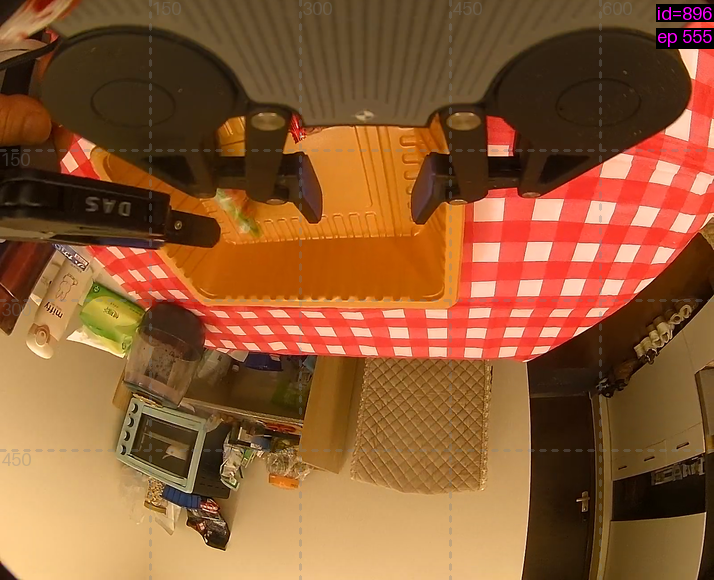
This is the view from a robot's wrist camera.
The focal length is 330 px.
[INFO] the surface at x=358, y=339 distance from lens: 500 mm
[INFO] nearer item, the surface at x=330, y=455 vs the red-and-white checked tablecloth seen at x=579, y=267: The red-and-white checked tablecloth seen at x=579, y=267
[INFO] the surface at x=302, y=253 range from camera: 326 mm
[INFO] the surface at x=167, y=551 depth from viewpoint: 980 mm
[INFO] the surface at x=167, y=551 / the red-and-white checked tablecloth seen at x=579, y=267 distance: 1789 mm
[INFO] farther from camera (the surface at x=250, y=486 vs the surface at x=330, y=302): The surface at x=250, y=486
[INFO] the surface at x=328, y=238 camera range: 325 mm
